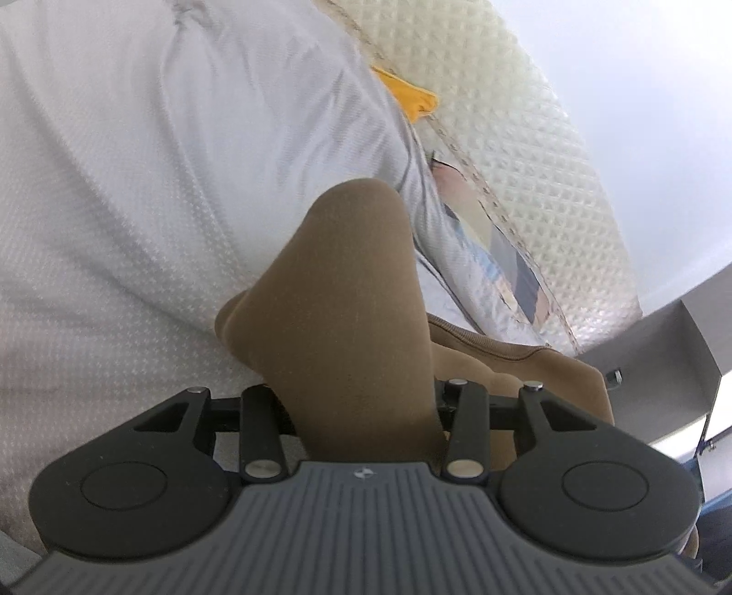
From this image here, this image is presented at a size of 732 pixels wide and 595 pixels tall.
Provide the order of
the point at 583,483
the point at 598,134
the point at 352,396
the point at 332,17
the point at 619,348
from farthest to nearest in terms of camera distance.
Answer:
1. the point at 619,348
2. the point at 598,134
3. the point at 332,17
4. the point at 352,396
5. the point at 583,483

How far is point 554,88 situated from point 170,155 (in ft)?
3.508

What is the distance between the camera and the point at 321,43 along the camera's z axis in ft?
1.825

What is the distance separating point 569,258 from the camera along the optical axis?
1.068m

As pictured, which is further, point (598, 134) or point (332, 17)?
point (598, 134)

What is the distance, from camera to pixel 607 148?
89.0 cm

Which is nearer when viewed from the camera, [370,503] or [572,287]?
[370,503]

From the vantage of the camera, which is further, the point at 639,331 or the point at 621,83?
the point at 639,331

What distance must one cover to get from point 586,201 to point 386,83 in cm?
74.7

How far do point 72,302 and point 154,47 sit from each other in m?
0.386

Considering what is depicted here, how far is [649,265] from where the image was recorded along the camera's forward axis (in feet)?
3.630

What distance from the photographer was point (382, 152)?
2.079 ft

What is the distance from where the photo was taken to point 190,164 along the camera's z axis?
31.6cm

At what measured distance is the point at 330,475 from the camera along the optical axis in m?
0.060

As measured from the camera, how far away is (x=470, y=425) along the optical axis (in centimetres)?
7.8

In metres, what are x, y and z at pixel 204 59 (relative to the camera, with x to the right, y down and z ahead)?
(-0.251, -0.358, 0.400)

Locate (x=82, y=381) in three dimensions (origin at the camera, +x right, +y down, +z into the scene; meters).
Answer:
(-0.188, 0.061, 0.163)

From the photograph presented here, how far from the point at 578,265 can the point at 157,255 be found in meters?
1.257

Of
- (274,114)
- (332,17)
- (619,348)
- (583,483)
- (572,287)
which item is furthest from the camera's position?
(619,348)

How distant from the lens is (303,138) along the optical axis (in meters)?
0.545

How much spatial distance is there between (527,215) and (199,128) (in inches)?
38.60

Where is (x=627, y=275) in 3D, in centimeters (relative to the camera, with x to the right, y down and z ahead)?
(103.7, -5.8, 107.1)

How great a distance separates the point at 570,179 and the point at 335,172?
0.796 metres
